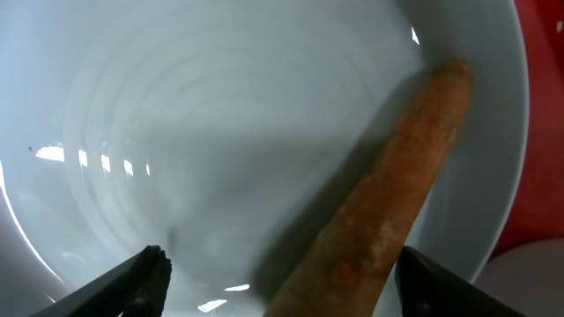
How far must I push the gripper forward so the fingertips line up with the pale blue plate seen at x=221, y=115? I need it in centimetres. A rough figure will do.
Answer:
Only counting the approach direction, the pale blue plate seen at x=221, y=115 is forward of the fingertip plane by 2 cm.
Estimate the distance between the camera and the brown sausage-like stick seen at x=388, y=202. I need it in centimetres. A rough figure will do.
Answer:
The range from the camera to the brown sausage-like stick seen at x=388, y=202 is 9 cm.
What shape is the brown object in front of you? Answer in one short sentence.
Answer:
It is long and roughly cylindrical, like a sausage, with a rounded end.
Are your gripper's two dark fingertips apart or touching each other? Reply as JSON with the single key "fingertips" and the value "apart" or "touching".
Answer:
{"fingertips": "apart"}
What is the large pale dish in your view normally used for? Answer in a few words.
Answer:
Holding or serving food
